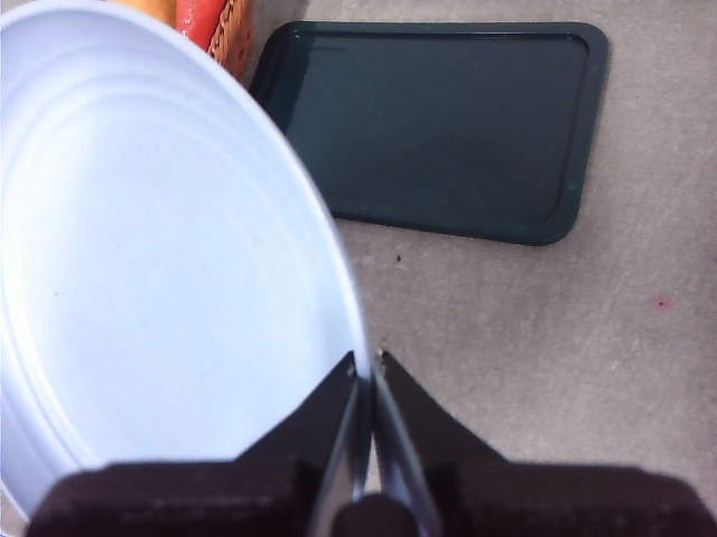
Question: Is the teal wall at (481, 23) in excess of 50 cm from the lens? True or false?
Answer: I can't tell, because I don't see any teal wall.

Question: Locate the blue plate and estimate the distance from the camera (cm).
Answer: (146, 269), 17.2 cm

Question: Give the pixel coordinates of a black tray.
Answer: (448, 124)

